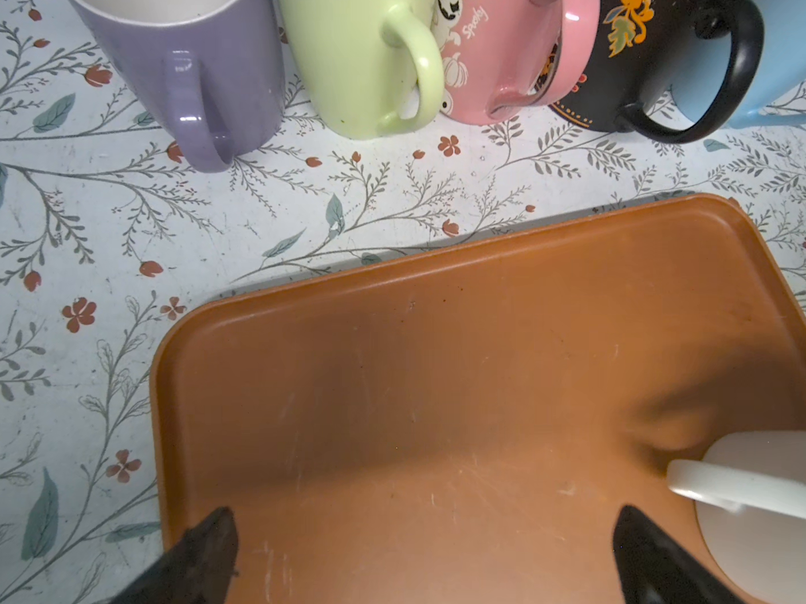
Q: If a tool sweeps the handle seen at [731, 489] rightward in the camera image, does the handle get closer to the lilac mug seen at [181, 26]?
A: no
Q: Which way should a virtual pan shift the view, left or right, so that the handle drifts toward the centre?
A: right
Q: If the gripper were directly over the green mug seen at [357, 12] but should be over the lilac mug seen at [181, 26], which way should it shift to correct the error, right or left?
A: left
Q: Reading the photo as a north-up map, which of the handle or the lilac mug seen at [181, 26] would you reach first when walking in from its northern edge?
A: the lilac mug
